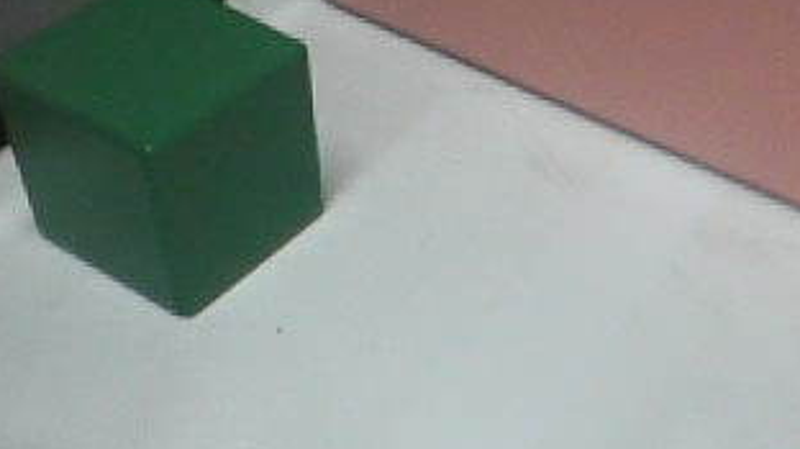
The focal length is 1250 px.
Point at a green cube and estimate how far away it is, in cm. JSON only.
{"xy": [157, 111], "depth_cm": 26.3}
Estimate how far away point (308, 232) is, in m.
0.313
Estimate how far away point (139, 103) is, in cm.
26.4
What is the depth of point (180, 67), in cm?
27.2
